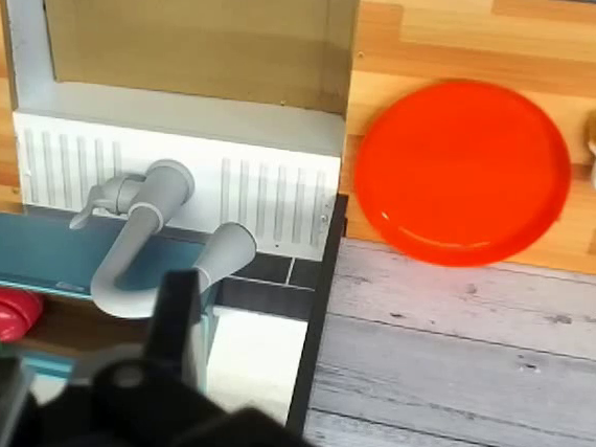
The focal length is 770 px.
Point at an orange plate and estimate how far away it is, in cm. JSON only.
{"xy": [462, 173], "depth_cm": 69.0}
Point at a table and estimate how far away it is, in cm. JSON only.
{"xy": [501, 37], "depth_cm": 62.8}
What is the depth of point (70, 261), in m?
0.743
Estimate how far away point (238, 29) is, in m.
0.790
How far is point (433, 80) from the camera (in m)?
0.659
